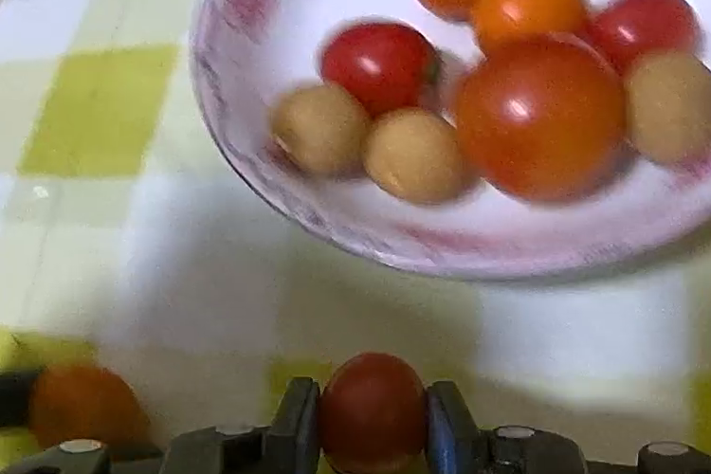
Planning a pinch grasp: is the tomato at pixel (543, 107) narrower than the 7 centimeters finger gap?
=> Yes
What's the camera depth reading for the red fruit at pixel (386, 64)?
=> About 18.4 centimeters
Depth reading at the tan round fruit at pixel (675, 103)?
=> About 15.8 centimeters
